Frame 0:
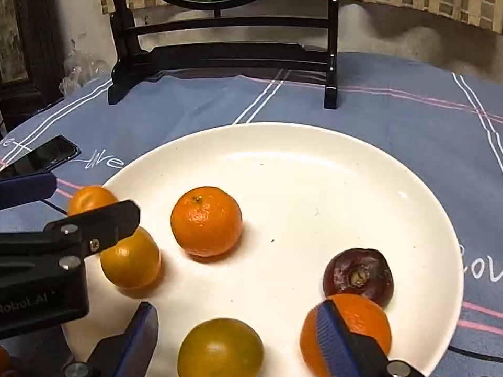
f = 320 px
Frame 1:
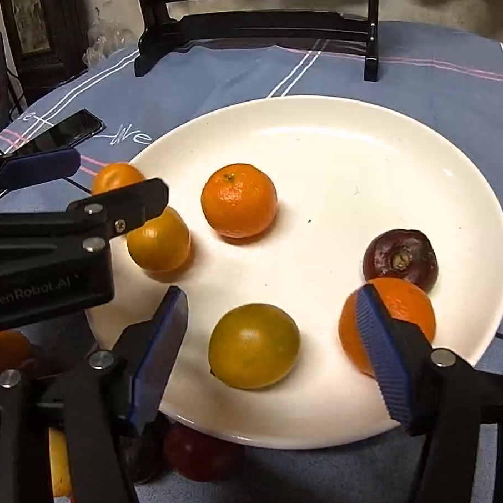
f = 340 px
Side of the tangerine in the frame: left.
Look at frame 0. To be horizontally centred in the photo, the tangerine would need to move right.
